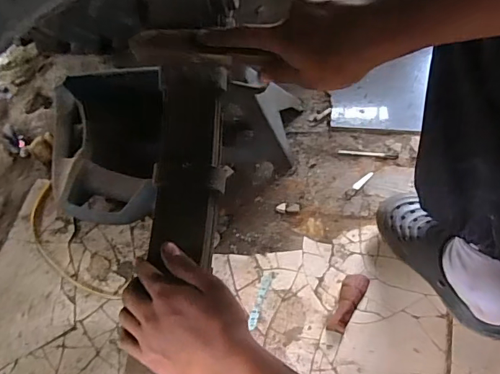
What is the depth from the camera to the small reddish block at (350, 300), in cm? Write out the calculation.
Opposite edges: (359, 274), (335, 332)
True size across the line of sight ≈ 10.1 cm
Apparent size = √((359 - 335)² + (332 - 274)²) = 63 px
Focal length ≈ 430 px
Distance = focal length · true size / apparent size = 430 · 10.1 / 63 = 68.9 cm
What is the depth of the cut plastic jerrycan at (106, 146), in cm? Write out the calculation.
Opposite edges: (107, 71), (106, 225)
True size across the line of sight ≈ 29.3 cm
Apparent size = √((107 - 106)² + (225 - 71)²) = 154 px
Distance = focal length · true size / apparent size = 430 · 29.3 / 154 = 81.8 cm
